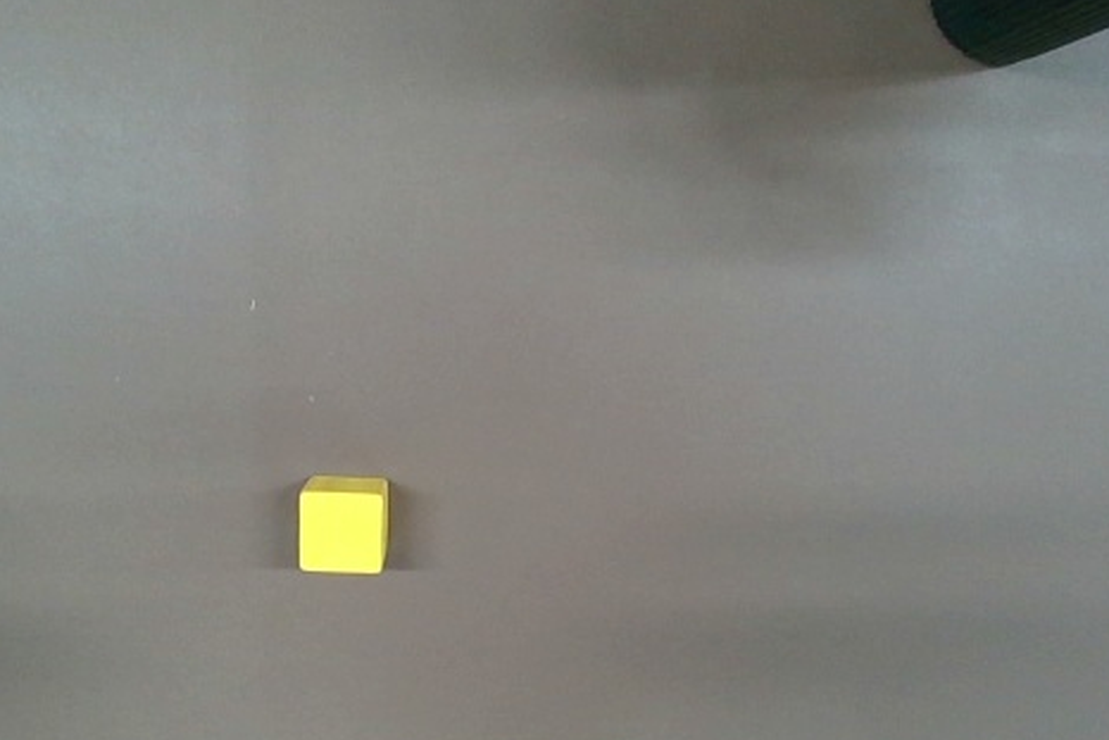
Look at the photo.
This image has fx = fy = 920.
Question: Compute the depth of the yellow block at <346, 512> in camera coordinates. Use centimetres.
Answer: Depth: 54.4 cm.

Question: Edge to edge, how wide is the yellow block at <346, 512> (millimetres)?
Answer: Maybe 51 mm.

